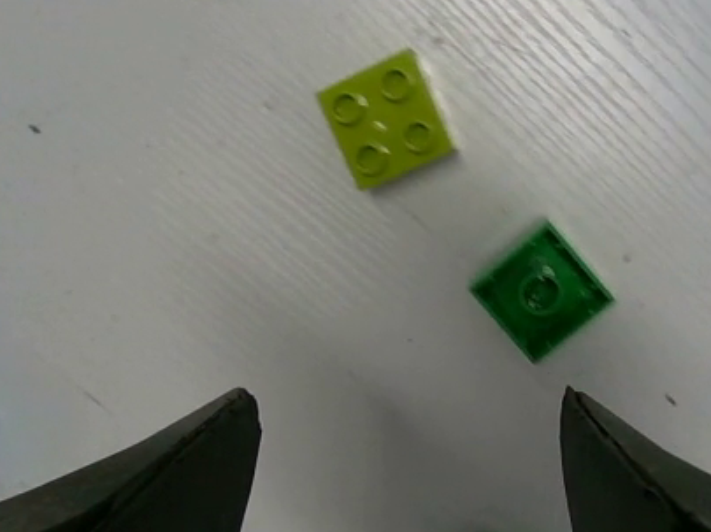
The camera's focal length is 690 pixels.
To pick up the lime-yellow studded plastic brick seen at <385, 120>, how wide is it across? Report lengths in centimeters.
~3.1 centimeters.
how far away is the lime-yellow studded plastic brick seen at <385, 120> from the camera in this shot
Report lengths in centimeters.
~20.2 centimeters.
